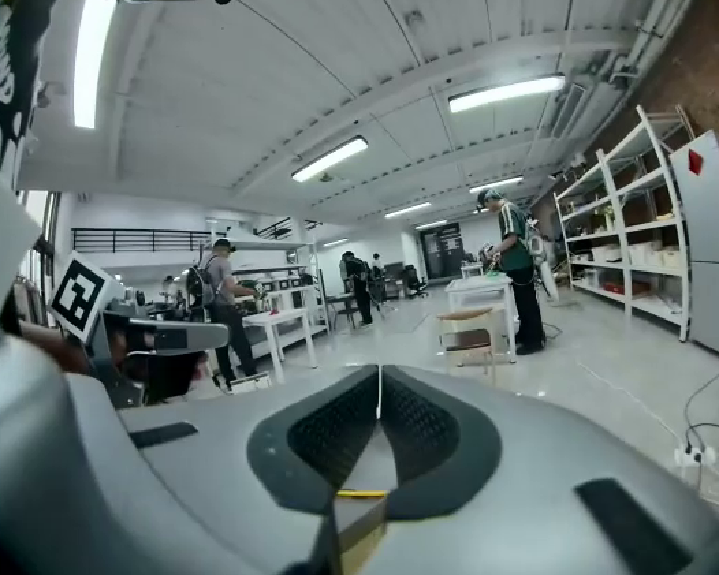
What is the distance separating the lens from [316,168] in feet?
8.05

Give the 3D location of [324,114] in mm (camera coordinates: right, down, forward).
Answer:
(-442, -1975, 1888)

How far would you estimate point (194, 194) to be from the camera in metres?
2.84

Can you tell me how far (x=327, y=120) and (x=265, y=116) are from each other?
0.71 m

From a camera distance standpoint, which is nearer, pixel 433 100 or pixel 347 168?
pixel 433 100

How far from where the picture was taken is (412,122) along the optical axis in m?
2.16

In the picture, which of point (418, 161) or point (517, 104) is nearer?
point (517, 104)

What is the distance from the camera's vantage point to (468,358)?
1.89 m

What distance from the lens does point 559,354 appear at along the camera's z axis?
138.0cm

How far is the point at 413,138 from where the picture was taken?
8.332ft

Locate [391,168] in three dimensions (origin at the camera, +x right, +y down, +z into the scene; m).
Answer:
(0.585, -2.242, 3.469)

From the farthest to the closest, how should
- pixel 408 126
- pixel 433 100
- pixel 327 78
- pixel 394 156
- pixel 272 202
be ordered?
pixel 272 202 → pixel 394 156 → pixel 408 126 → pixel 433 100 → pixel 327 78

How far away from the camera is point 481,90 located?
3.955 ft

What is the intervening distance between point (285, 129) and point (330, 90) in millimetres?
791

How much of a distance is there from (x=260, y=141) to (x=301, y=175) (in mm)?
719

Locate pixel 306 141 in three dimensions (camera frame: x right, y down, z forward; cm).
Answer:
(-67.1, -174.7, 211.0)

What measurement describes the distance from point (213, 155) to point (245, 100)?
43.99 inches

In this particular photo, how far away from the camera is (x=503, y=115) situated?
1.88m

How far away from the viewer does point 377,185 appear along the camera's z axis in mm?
3860

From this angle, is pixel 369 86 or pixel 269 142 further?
pixel 269 142

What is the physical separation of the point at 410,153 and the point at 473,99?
1.73 m

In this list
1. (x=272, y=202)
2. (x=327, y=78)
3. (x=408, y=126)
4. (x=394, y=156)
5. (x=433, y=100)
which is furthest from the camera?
(x=272, y=202)

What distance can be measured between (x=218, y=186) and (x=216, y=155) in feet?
3.27
